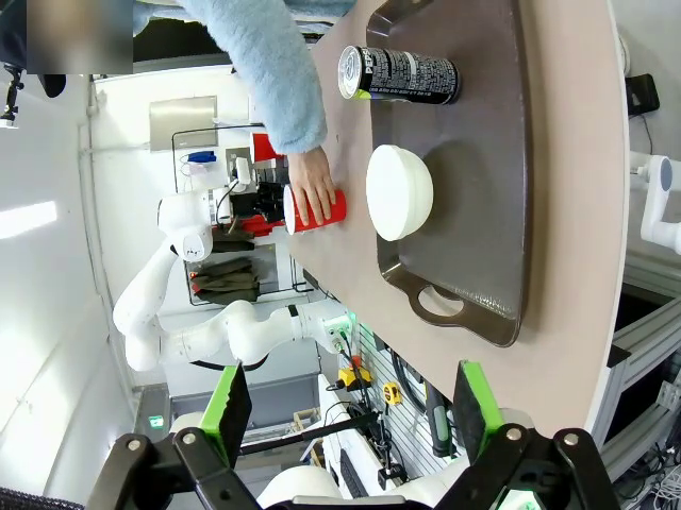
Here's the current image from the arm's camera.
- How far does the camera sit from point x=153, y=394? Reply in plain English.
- 4.77m, roughly.
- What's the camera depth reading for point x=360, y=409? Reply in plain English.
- 1.14m.
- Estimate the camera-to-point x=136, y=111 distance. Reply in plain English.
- I'd estimate 3.74m.
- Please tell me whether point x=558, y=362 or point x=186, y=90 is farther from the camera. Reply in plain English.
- Probably point x=186, y=90.
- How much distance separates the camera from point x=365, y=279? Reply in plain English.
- Somewhere near 0.70m.
